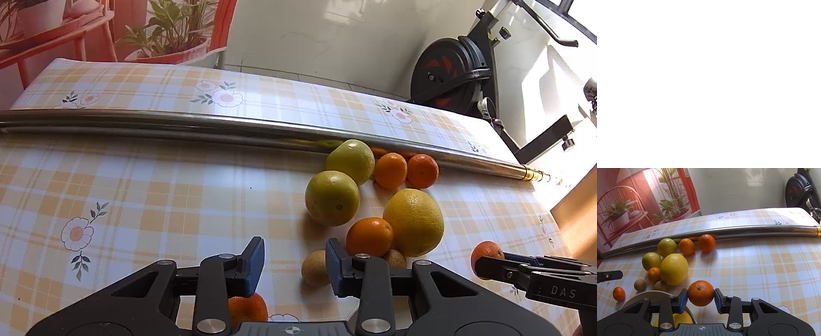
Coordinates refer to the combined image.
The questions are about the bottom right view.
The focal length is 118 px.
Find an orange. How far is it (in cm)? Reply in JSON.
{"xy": [701, 293], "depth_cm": 12.4}
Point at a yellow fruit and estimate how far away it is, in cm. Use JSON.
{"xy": [683, 318], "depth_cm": 14.1}
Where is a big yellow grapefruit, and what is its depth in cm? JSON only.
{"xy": [674, 269], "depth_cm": 20.0}
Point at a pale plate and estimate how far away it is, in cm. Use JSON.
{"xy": [648, 295], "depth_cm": 20.2}
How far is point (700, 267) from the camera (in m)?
0.247
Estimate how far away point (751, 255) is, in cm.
22.8
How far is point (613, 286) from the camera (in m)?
0.290
